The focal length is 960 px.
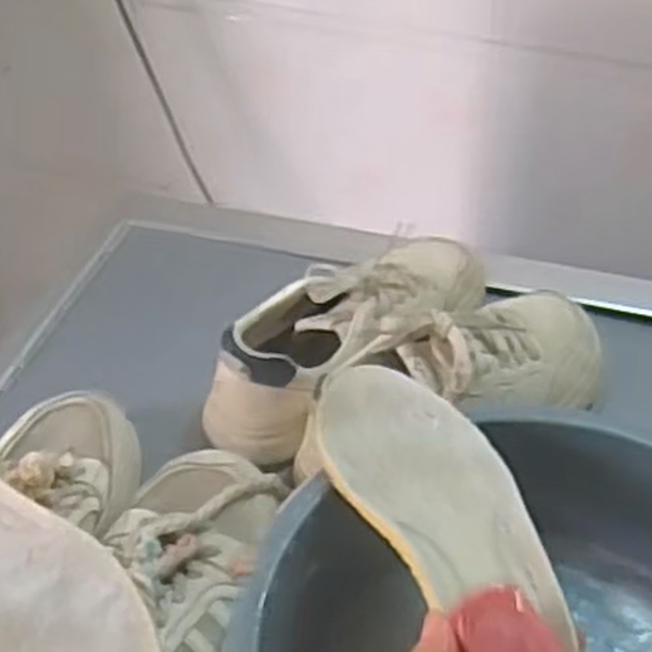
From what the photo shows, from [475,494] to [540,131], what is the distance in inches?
26.70

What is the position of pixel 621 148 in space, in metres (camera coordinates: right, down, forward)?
(0.324, -0.194, 1.055)

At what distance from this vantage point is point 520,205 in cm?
113.3

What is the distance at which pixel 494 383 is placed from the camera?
0.639 metres

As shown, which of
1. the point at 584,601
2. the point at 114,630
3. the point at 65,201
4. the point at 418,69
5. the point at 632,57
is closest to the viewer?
the point at 114,630

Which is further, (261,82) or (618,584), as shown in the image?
(261,82)

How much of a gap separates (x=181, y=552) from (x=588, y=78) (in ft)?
2.328

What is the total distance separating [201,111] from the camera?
127.6 cm

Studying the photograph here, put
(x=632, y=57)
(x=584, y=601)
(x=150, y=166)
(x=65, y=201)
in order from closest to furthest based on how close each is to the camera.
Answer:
1. (x=584, y=601)
2. (x=632, y=57)
3. (x=150, y=166)
4. (x=65, y=201)

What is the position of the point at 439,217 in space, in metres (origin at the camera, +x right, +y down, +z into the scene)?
(0.141, -0.134, 1.198)

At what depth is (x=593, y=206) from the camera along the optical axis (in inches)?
43.53

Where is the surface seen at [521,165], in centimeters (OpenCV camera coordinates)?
(22.5, -18.5, 110.6)

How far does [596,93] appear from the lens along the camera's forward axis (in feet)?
3.365

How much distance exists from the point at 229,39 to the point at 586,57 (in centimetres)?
46.0

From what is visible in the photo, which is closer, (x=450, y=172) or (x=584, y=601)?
(x=584, y=601)

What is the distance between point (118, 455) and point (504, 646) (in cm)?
31.7

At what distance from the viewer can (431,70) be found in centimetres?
111.3

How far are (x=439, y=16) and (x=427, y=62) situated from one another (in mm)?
65

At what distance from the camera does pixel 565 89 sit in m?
1.031

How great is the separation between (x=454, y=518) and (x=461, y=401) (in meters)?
0.140

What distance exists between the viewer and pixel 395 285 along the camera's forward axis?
66.2 centimetres

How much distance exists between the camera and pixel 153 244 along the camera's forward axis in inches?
35.43
